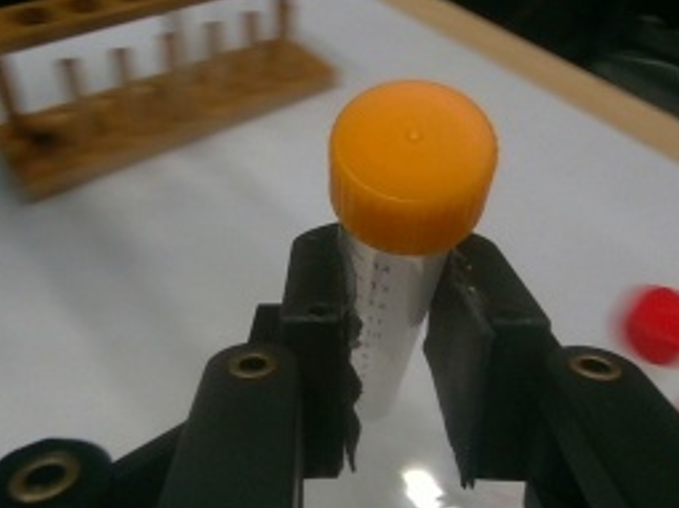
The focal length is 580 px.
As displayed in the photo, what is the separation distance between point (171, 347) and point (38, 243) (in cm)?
10.6

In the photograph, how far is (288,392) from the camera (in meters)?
0.066

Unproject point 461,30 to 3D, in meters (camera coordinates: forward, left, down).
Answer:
(0.582, -0.124, -0.226)

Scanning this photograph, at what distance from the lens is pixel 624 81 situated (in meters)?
1.756

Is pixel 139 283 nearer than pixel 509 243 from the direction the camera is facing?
Yes

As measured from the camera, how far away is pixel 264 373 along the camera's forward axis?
0.227ft

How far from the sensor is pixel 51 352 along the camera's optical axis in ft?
0.896

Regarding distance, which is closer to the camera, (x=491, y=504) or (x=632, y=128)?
(x=491, y=504)

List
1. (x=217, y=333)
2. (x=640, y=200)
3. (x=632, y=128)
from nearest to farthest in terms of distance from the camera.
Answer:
(x=217, y=333)
(x=640, y=200)
(x=632, y=128)

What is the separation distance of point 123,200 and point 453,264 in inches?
11.68

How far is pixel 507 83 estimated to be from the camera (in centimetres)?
48.1

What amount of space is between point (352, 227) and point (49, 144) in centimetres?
34.9

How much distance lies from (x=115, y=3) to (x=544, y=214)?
29.3cm

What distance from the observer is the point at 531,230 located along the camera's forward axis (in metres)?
0.361

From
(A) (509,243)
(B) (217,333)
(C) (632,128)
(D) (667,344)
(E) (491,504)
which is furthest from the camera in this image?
(C) (632,128)

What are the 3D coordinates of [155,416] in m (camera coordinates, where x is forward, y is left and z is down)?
(0.256, 0.081, 0.072)

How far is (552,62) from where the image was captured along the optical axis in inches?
21.90

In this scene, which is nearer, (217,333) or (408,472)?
(408,472)

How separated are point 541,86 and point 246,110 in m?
0.279

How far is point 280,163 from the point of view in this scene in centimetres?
38.3

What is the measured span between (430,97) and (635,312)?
127mm

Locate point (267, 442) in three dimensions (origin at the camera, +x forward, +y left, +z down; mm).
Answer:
(58, 7, 19)

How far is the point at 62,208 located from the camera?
33.7 cm
